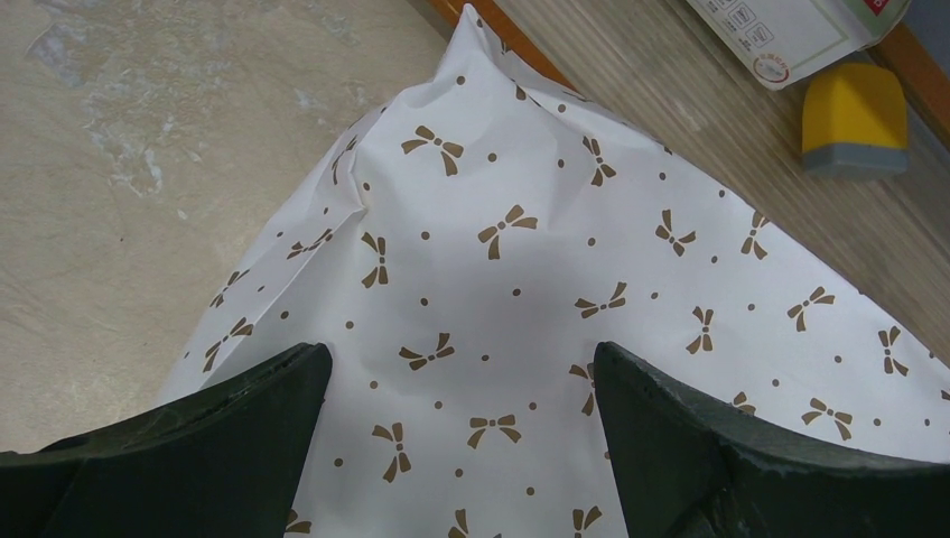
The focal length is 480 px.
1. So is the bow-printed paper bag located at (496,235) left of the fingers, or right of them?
right
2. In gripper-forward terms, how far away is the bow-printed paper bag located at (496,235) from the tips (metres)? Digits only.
0.025
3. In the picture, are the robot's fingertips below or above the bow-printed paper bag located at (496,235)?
below
